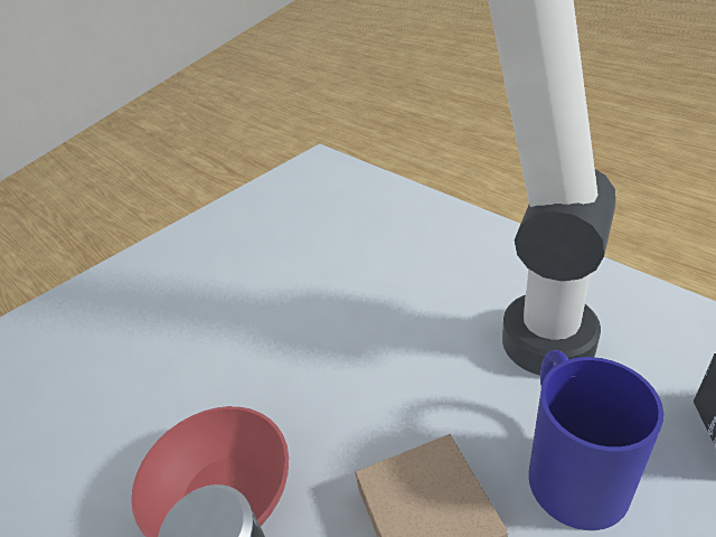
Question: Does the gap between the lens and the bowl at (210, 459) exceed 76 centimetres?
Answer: no

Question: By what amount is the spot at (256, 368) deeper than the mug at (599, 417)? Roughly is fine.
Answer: 14 centimetres

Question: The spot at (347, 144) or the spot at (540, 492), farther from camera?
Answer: the spot at (347, 144)

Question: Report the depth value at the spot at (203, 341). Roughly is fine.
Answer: 60 centimetres

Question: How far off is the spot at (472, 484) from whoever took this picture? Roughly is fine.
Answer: 41 centimetres

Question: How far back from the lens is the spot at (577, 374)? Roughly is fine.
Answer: 41 centimetres

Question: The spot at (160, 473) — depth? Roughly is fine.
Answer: 46 centimetres

